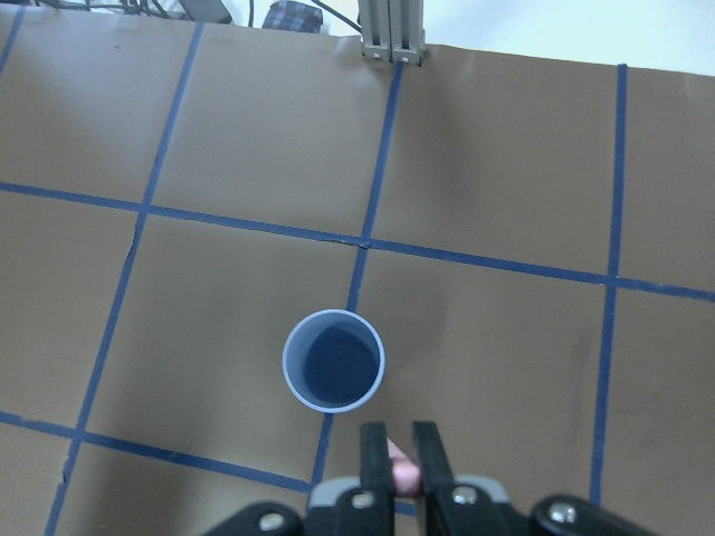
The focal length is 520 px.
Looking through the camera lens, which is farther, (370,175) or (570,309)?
(370,175)

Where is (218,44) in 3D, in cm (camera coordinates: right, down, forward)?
(-17.1, -25.9, 60.5)

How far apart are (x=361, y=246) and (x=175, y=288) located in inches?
7.75

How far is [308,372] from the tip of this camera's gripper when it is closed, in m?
0.319

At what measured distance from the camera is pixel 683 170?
518mm

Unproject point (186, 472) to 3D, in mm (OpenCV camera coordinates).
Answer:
(-168, 197, 487)

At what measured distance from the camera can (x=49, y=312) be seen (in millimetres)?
540

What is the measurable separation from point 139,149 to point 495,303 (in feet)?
1.387

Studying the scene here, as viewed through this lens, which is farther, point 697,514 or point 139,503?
point 139,503

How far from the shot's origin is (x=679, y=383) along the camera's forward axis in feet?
1.536

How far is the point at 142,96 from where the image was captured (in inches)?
23.49

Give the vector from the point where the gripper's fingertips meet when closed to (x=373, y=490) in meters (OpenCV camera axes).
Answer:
(-0.009, -0.009, -0.043)

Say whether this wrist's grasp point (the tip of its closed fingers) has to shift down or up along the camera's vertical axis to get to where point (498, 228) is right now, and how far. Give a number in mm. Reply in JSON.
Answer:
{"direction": "up", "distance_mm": 97}

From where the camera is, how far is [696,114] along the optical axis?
1.743ft

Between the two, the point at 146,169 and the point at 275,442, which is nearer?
the point at 275,442

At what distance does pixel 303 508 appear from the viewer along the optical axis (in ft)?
1.541

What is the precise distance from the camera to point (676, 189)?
20.23 inches

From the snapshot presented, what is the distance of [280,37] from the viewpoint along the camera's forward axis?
0.600 metres

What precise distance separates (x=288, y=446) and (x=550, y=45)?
56.2 centimetres

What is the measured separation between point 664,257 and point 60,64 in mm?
706

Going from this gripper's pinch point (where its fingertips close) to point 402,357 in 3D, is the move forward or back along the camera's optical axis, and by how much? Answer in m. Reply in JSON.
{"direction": "forward", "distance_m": 0.337}

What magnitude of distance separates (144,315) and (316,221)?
201mm

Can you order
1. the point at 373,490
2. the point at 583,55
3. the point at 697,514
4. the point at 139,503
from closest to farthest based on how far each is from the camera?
the point at 373,490
the point at 697,514
the point at 139,503
the point at 583,55

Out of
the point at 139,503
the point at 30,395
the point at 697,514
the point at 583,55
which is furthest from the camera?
the point at 583,55

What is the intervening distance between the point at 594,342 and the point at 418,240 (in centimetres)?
19.3

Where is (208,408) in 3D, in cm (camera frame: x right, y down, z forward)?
(-15.1, 13.9, 50.1)

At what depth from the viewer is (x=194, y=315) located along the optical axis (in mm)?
525
